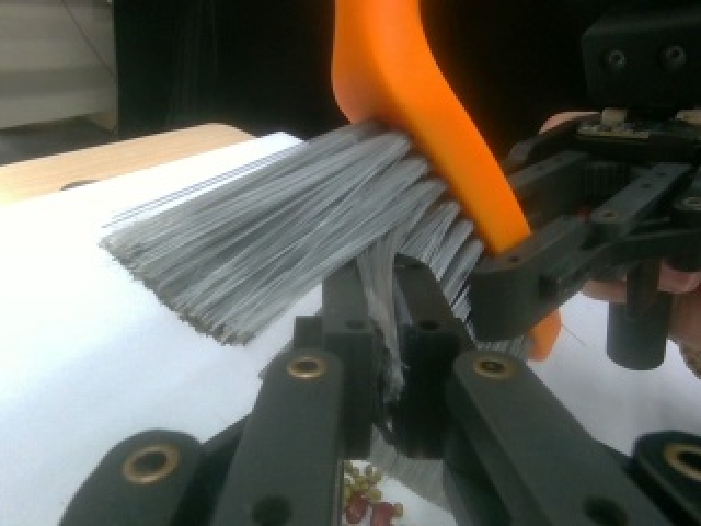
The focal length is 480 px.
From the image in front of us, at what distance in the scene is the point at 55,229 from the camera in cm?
32.3

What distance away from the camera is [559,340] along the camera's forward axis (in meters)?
0.36

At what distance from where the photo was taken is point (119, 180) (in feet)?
1.31

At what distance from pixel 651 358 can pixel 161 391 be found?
22.9 centimetres

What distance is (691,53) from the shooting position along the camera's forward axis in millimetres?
148

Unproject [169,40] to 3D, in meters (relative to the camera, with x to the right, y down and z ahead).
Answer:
(-0.490, -0.602, 1.257)

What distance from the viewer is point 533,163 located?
18.1 centimetres

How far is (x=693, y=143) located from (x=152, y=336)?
0.26 metres

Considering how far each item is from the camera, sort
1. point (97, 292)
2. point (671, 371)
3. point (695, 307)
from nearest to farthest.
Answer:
1. point (695, 307)
2. point (97, 292)
3. point (671, 371)

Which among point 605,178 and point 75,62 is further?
point 75,62

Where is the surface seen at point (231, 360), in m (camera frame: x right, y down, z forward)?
(-0.067, 0.055, 0.263)

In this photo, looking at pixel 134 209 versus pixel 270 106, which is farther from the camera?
pixel 270 106

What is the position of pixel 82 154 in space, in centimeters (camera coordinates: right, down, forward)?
(-26.9, -10.9, 46.1)

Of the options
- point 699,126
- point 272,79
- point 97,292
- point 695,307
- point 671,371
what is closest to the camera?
point 699,126

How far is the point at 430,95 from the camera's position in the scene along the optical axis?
10.1cm

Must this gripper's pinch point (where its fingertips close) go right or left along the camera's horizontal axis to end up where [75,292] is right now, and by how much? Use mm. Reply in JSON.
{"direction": "left", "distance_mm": 170}

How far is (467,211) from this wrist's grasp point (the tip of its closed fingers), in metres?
0.03

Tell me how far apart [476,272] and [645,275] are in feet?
0.22

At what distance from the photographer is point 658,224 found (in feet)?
0.44

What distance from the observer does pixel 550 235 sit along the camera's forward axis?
13.0cm

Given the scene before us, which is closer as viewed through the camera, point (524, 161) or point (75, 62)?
point (524, 161)

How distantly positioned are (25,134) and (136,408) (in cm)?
172.2

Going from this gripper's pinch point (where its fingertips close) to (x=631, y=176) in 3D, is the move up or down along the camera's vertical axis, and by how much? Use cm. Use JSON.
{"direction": "up", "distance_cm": 3.7}

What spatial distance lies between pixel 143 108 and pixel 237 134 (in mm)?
956

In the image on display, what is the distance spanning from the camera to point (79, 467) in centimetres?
19.4

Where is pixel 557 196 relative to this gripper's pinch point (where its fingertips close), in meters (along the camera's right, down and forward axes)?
(0.069, -0.031, 0.056)

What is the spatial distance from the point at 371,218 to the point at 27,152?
1757 millimetres
